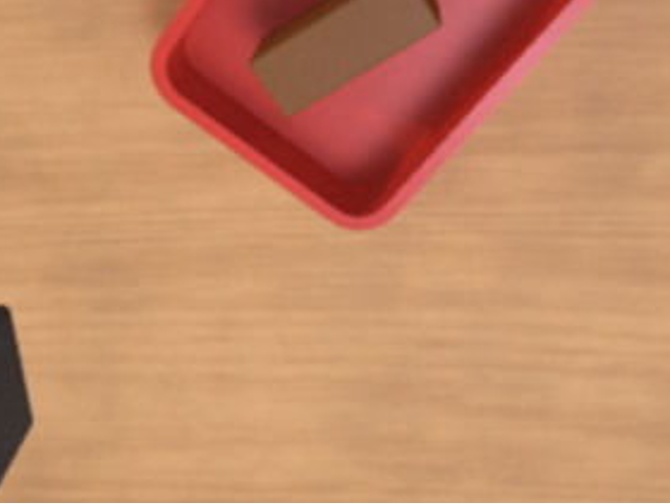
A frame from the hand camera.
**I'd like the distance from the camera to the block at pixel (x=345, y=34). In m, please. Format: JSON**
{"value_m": 0.321}

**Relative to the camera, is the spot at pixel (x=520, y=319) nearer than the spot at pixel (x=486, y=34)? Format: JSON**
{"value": false}

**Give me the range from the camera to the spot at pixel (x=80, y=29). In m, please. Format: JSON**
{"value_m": 0.370}

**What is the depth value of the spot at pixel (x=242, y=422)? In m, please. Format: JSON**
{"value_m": 0.458}

